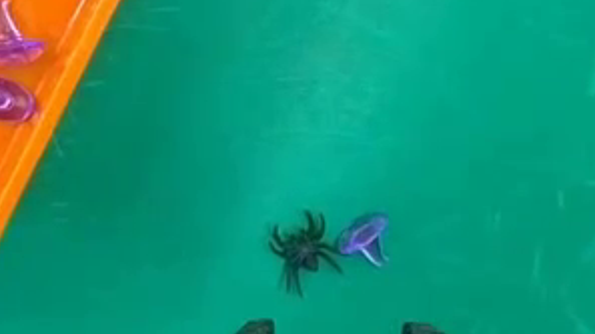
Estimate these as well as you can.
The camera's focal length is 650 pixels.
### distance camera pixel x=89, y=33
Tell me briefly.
The camera sees pixel x=89, y=33 at a depth of 18.2 cm.

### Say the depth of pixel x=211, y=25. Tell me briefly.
The camera is separated from pixel x=211, y=25 by 24.9 cm.

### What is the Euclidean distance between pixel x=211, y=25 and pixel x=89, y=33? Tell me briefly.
Pixel x=211, y=25 and pixel x=89, y=33 sit about 7.3 cm from each other.

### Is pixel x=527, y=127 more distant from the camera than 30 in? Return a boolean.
False

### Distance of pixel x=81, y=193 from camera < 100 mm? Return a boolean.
False

